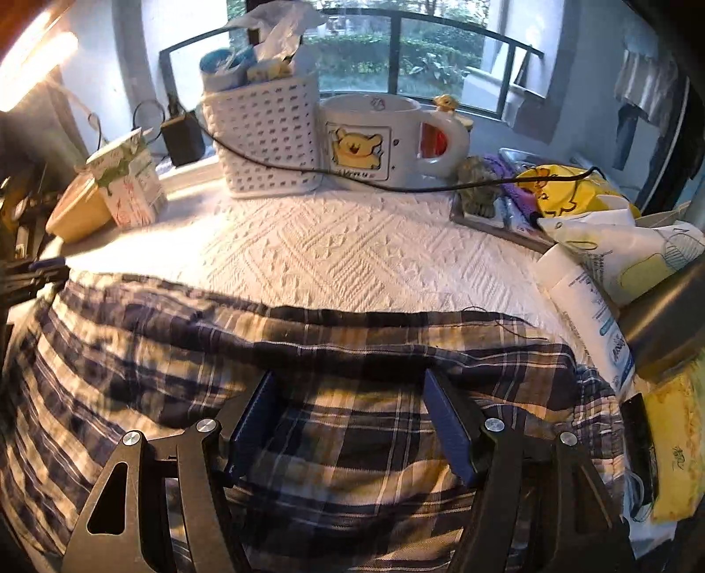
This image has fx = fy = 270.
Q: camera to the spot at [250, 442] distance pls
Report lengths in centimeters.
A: Approximately 7.6cm
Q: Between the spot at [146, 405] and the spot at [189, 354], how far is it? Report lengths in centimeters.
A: Approximately 4.1cm
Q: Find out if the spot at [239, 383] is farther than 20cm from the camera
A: No
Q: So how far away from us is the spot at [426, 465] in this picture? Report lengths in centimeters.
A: Approximately 9.2cm
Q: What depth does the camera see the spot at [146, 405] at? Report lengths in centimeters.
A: Approximately 10.5cm
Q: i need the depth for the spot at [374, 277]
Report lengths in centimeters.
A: Approximately 18.0cm
